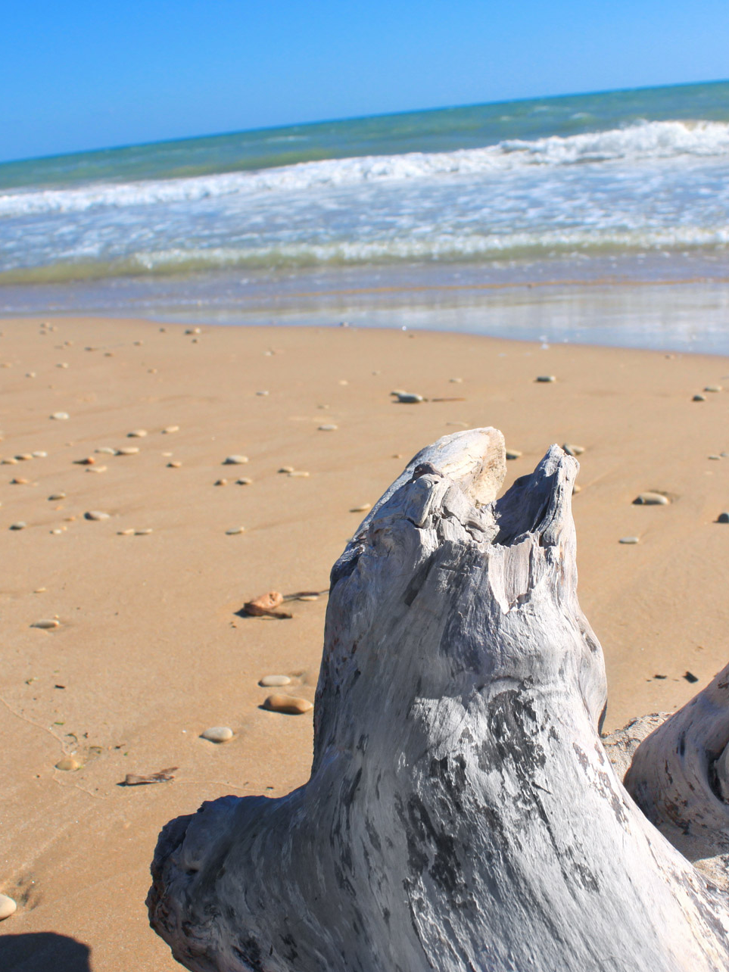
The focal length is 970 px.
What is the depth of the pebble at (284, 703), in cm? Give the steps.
Edge pixels: (264, 700), (312, 708)
Real size ≈ 15.5 cm
Size in pixels = √((312 - 264)² + (708 - 700)²) = 49 px
Distance from the camera = focal length · real size / size in pixels = 970 · 15.5 / 49 = 306.8 cm
